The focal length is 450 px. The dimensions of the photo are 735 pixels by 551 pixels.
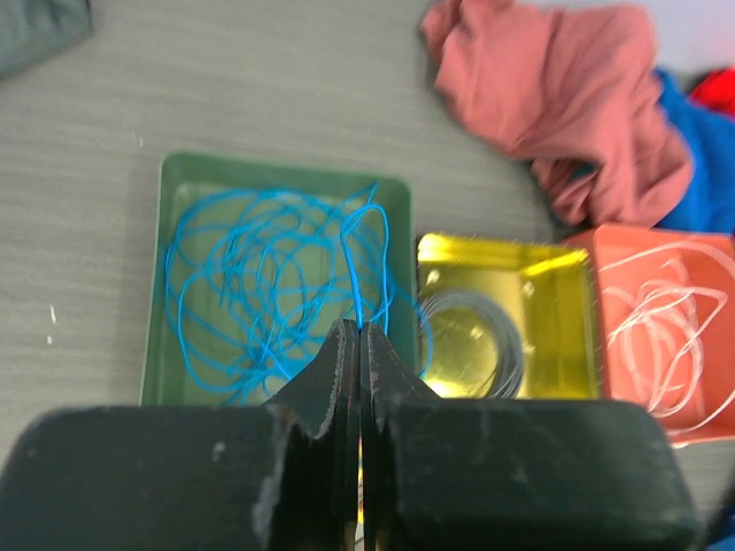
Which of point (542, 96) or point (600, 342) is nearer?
point (600, 342)

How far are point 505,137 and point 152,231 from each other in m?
0.331

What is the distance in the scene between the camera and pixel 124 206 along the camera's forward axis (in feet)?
1.110

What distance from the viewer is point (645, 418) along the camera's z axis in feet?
0.114

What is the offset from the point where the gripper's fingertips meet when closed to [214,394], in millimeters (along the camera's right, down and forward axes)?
(-111, 68, 183)

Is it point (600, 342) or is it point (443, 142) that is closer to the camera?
point (600, 342)

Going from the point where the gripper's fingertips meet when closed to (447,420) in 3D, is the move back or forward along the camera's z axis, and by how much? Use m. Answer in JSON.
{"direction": "back", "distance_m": 0.116}

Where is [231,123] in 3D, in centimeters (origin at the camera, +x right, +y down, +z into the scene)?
(-11.5, -13.0, 37.7)

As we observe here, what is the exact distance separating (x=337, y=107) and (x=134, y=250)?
0.213 meters

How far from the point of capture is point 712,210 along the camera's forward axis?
491 millimetres

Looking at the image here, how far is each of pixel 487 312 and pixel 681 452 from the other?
275mm

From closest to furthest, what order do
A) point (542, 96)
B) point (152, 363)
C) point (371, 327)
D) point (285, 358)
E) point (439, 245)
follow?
point (371, 327) → point (152, 363) → point (285, 358) → point (439, 245) → point (542, 96)

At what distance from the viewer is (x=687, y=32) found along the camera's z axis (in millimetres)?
511

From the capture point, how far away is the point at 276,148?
38.5 cm

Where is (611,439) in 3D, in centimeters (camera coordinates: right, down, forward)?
(1.8, 1.2, 3.2)

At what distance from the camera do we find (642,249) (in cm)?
48.2

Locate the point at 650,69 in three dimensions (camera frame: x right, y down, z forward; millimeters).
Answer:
(272, -201, 430)

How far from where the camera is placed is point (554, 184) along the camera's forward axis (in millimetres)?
434

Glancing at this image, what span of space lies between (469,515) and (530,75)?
1.583ft

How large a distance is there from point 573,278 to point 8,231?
1.488ft

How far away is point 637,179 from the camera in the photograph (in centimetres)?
45.2

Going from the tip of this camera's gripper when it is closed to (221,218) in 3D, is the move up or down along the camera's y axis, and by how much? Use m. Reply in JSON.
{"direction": "up", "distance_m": 0.065}

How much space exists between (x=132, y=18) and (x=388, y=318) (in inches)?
12.78

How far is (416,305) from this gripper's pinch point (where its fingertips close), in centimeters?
19.3

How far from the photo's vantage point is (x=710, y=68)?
1.850 feet

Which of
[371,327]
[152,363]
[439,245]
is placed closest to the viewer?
[371,327]

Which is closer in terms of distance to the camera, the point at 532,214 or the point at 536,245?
the point at 536,245
